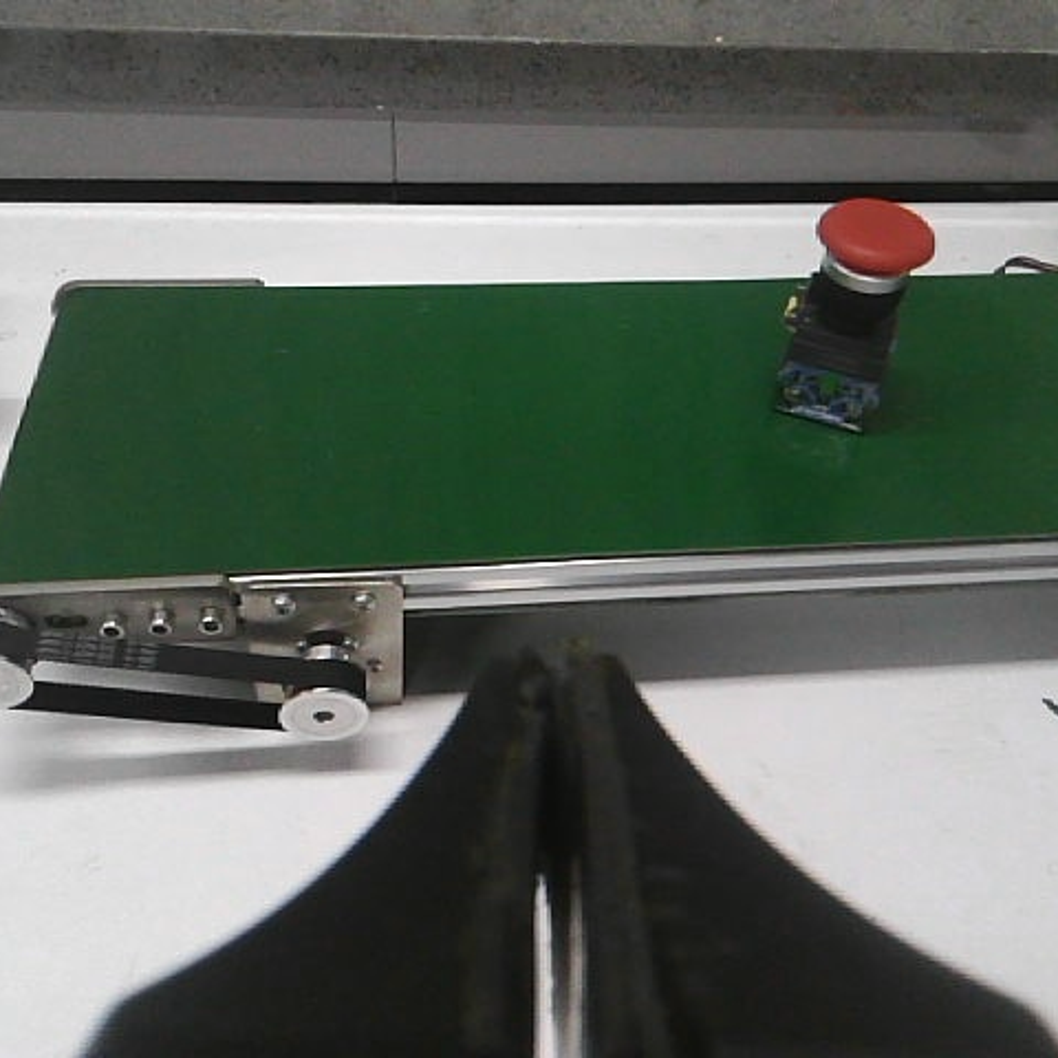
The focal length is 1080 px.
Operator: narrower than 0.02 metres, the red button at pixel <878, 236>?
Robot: No
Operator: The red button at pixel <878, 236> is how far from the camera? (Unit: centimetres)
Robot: I'd estimate 36.5 centimetres.
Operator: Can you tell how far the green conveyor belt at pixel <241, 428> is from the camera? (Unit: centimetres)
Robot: The camera is 38.1 centimetres from the green conveyor belt at pixel <241, 428>.
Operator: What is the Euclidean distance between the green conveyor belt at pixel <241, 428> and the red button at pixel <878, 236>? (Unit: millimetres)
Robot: Close to 228 millimetres.
